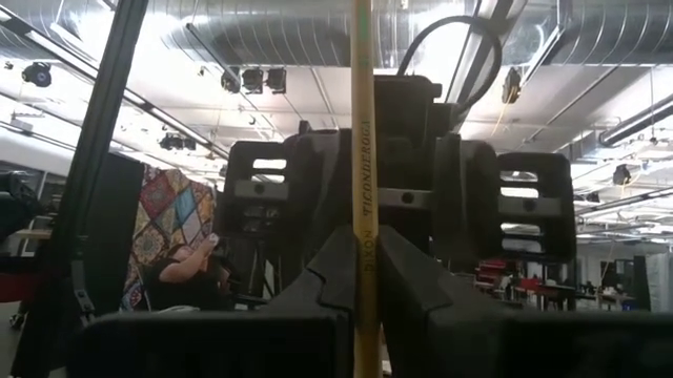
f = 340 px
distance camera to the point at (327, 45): 2.47 m
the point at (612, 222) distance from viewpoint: 4.92 m
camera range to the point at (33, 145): 3.86 m
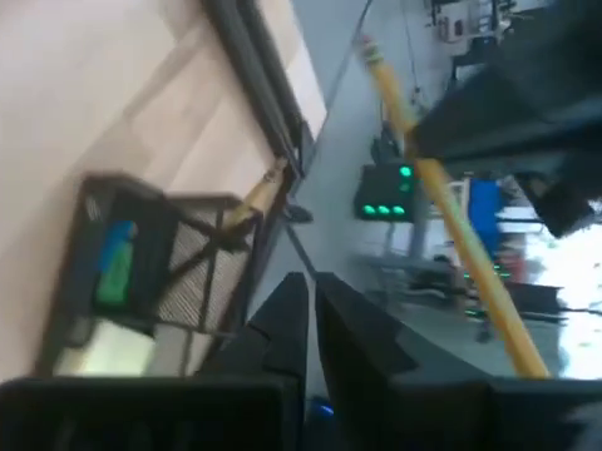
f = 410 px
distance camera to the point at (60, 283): 0.28 m
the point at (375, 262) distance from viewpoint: 3.62 m
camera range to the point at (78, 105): 0.29 m
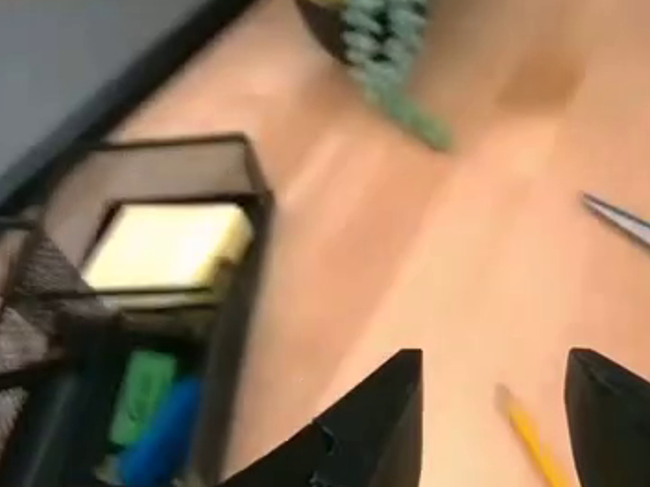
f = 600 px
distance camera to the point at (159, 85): 0.48 m
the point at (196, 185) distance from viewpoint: 0.37 m
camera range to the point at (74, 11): 2.39 m
